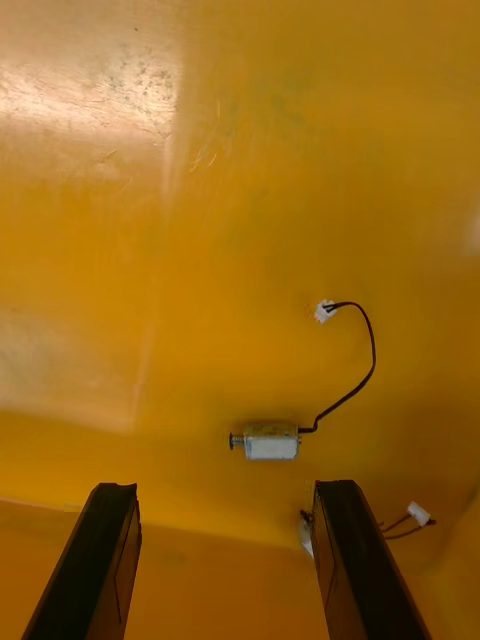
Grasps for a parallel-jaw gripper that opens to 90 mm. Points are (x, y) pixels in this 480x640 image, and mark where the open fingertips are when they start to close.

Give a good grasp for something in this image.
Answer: [[395, 529], [440, 487]]

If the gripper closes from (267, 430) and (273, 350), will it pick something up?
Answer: No

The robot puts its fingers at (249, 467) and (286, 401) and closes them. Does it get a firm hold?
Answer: Yes

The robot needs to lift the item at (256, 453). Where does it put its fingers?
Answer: [[271, 468], [272, 402]]

